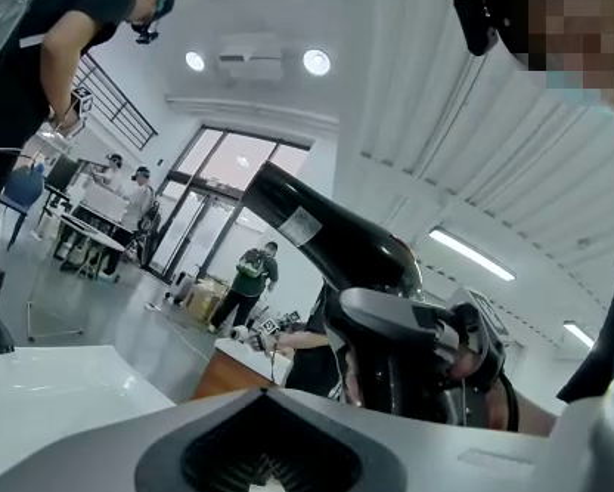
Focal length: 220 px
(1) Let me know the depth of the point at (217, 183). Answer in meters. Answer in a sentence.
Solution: The z-distance from the camera to the point at (217, 183) is 4.683 m.
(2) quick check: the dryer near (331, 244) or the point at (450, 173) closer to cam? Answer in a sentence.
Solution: Of the dryer near (331, 244) and the point at (450, 173), the one in front from the camera's view is the dryer near (331, 244).
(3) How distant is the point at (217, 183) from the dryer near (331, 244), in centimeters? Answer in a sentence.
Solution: The estimated distance from the point at (217, 183) to the dryer near (331, 244) is 508.9 cm.
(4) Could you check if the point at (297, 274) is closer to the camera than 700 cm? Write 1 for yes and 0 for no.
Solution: 1
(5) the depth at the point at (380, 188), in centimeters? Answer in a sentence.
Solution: The range from the camera to the point at (380, 188) is 247.1 cm.
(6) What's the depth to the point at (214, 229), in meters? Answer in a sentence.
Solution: In camera coordinates, the point at (214, 229) has a depth of 4.346 m.
